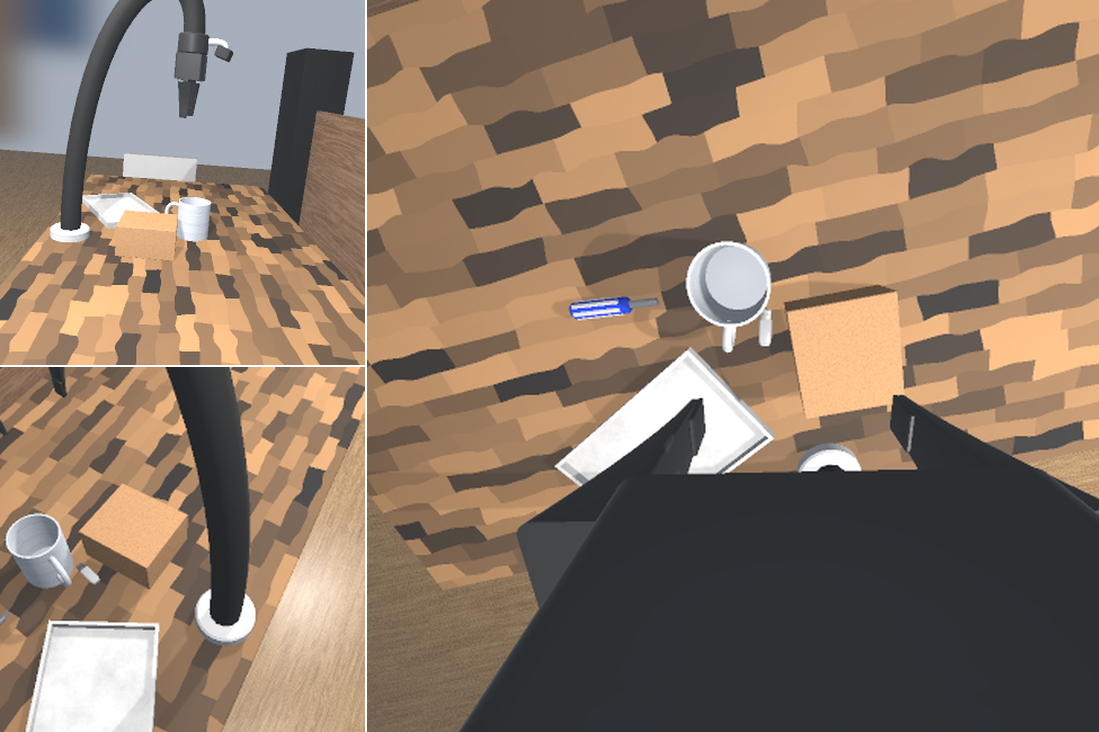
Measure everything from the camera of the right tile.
| wrist-cam TCP alignment to the mug (mm; use signs: + is right and up) | -61, 25 |
| wrist-cam TCP alignment to the screwdriver (mm; positive means right and up) | -199, 2 |
| end effector approach distance the box (mm) | 230 |
